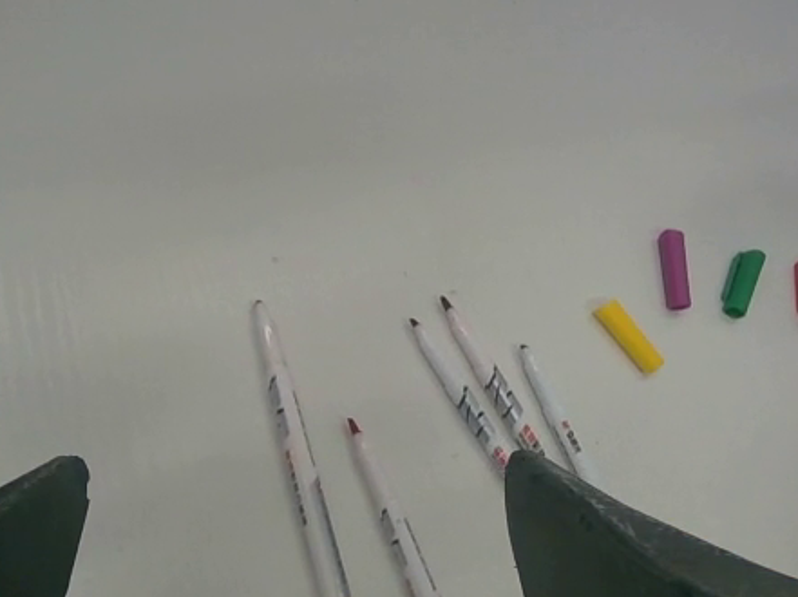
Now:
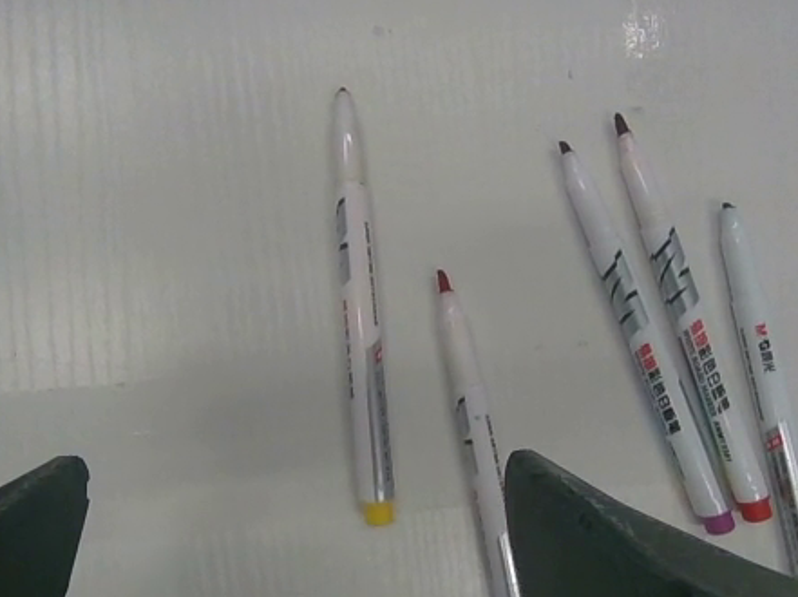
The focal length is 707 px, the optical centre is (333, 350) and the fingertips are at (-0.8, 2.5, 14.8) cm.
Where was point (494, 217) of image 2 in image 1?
[378, 376]
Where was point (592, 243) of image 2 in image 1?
[446, 383]
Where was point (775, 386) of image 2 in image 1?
[584, 461]
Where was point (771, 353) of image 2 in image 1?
[576, 439]
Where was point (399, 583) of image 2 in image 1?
out of view
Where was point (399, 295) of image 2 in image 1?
[323, 442]
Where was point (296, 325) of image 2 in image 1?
[250, 474]
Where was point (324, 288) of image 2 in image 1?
[268, 444]
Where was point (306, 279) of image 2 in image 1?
[253, 439]
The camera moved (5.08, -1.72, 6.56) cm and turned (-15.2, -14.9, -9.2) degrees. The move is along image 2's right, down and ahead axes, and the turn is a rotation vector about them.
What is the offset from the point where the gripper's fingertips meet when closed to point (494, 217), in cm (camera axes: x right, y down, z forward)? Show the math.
Match in image 1: (378, 376)
Lens distortion: small
Corrected for the turn = (378, 376) rotated by (15.2, 14.9, 9.2) degrees = (585, 205)
Parallax in x = 585 - 494 = 91 px
Pixels from centre = 585 - 333 = 252 px
Depth = (focal length * move right - pixels from centre * move ahead) / parallax = (707 * 5.08 - 252 * 6.56) / 91 = (3591.56 - 1653.12) / 91 = 1938.44 / 91 = 21.3 cm
Right of the camera = (x - centre x) * depth / focal length = (494 - 333) * 21.3 / 707 = 4.9 cm
Down from the camera = (y - centre y) * depth / focal length = (217 - 350) * 21.3 / 707 = -4.0 cm
From the fingertips = (right, down, depth) - fingertips = (4.9, -4.0, 21.3) - (-0.8, 2.5, 14.8) = (5.7, -6.5, 6.5) cm
Between the fingers? no
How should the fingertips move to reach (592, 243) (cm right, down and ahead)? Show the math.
Match in image 1: (446, 383)
Lens distortion: small
Corrected for the turn = (446, 383) rotated by (15.2, 14.9, 9.2) degrees = (661, 223)
Parallax in x = 661 - 592 = 69 px
Pixels from centre = 661 - 333 = 328 px
Depth = (focal length * move right - pixels from centre * move ahead) / parallax = (707 * 5.08 - 328 * 6.56) / 69 = (3591.56 - 2151.68) / 69 = 1439.88 / 69 = 20.9 cm
Right of the camera = (x - centre x) * depth / focal length = (592 - 333) * 20.9 / 707 = 7.7 cm
Down from the camera = (y - centre y) * depth / focal length = (243 - 350) * 20.9 / 707 = -3.2 cm
From the fingertips = (right, down, depth) - fingertips = (7.7, -3.2, 20.9) - (-0.8, 2.5, 14.8) = (8.5, -5.7, 6.1) cm
Between the fingers? no
